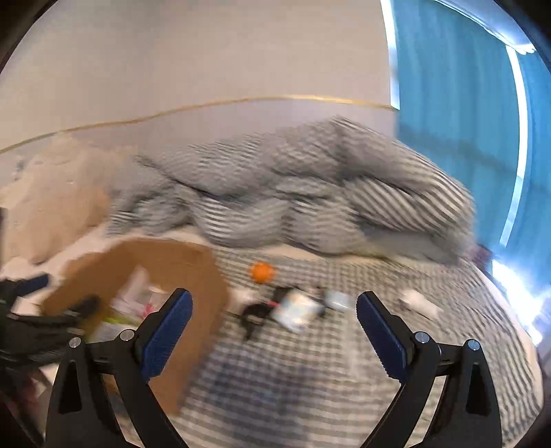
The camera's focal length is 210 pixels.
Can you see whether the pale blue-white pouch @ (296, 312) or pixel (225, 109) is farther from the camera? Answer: pixel (225, 109)
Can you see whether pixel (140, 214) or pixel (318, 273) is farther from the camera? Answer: pixel (140, 214)
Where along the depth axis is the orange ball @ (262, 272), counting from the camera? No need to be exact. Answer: 50 cm
